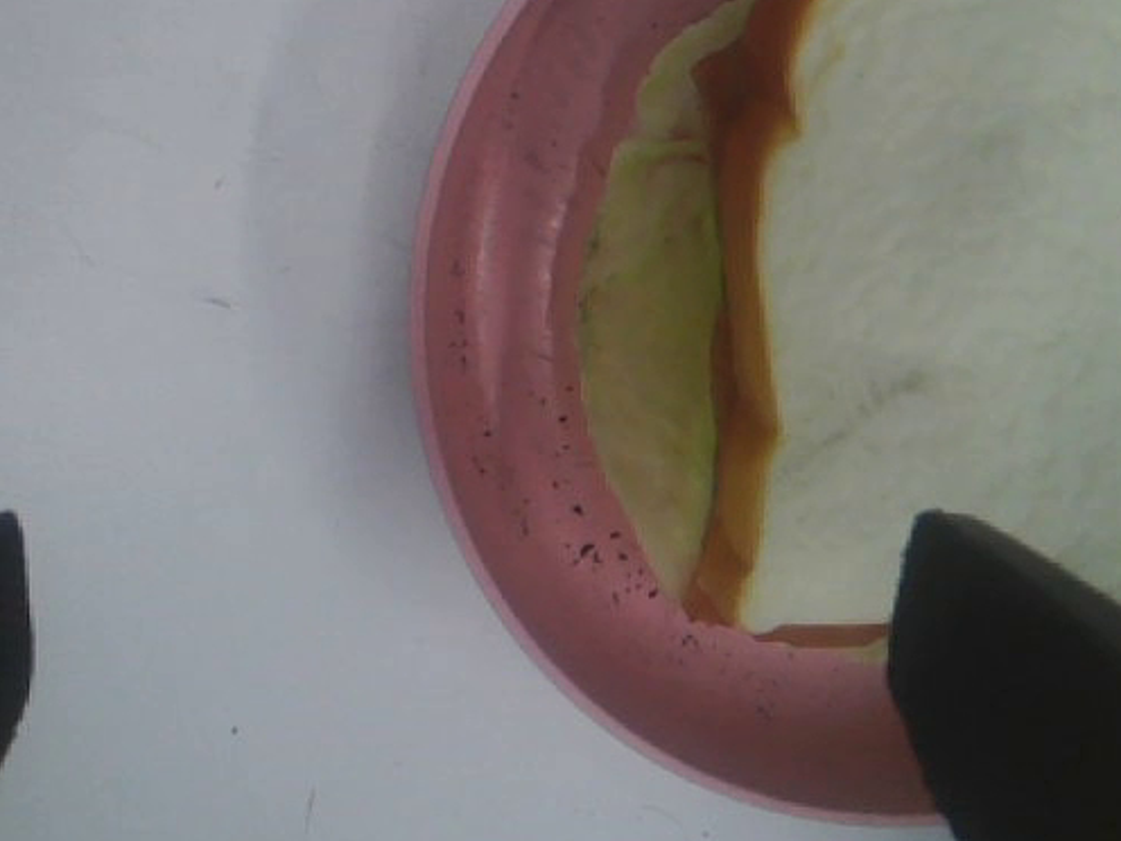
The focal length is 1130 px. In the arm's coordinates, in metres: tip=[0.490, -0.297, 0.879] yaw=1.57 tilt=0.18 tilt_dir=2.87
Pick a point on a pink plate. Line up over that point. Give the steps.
Pink plate: at (789, 729)
Going straight down, the gripper lands at: (425, 352)
Offset right in the image ~ 0.081 m
Offset up in the image ~ -0.084 m
Image right, in the arm's axes = (cos(yaw), sin(yaw)) = (cos(1.57), sin(1.57)) = (0.001, 1.000)
Image up, in the arm's axes = (-sin(yaw), cos(yaw)) = (-1.000, 0.001)
Move = offset right * image right + offset up * image up = 0.081 * (0.001, 1.000) + (-0.084) * (-1.000, 0.001) = (0.084, 0.081) m
Goal = tip + move = (0.490, -0.297) + (0.084, 0.081) = (0.574, -0.216) m
Length of the move = sqrt(0.084**2 + 0.081**2) = 0.117 m
Already lined up (within 0.02 m)? 0.117 >= 0.02, so no
